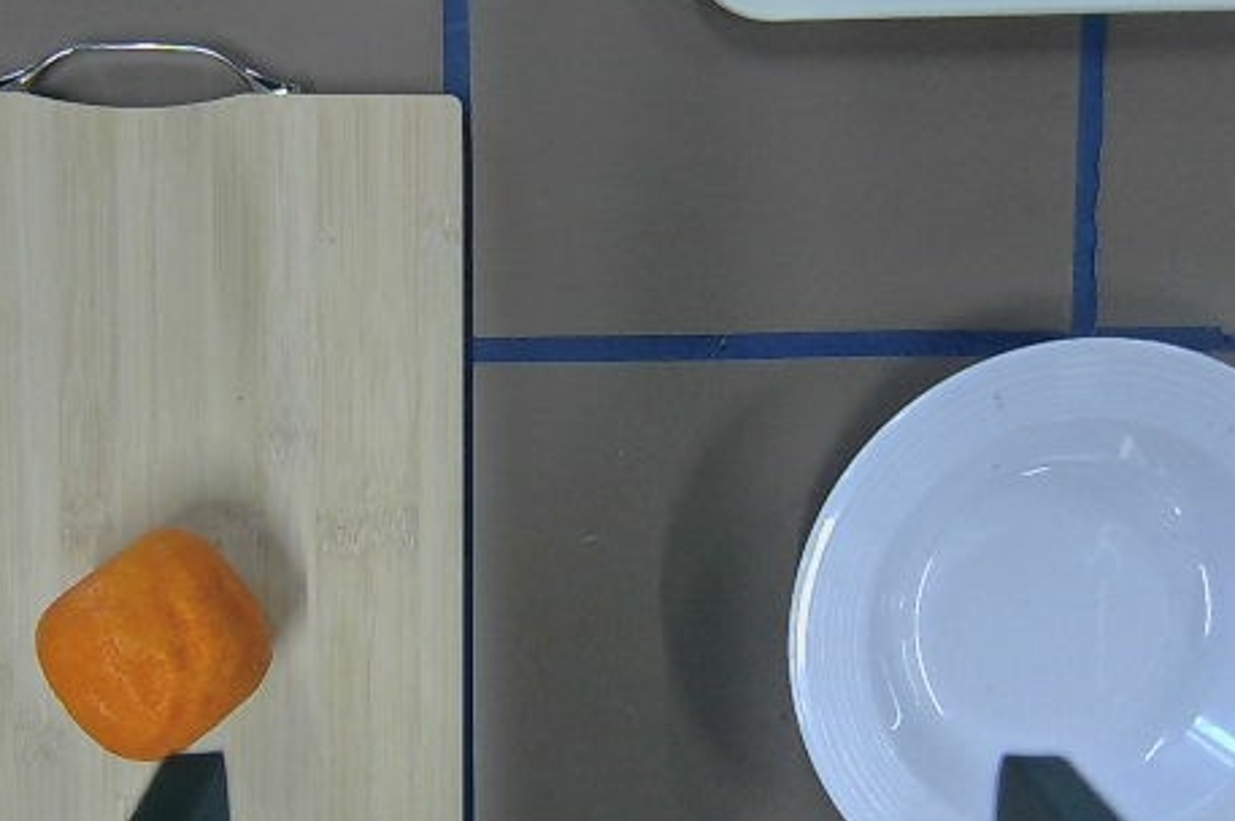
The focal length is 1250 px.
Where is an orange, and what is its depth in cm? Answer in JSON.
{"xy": [152, 646], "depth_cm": 42.4}
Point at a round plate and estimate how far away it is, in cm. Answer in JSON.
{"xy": [1076, 625], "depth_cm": 48.6}
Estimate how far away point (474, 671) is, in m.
0.488
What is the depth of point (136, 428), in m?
0.470
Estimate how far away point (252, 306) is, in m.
0.466
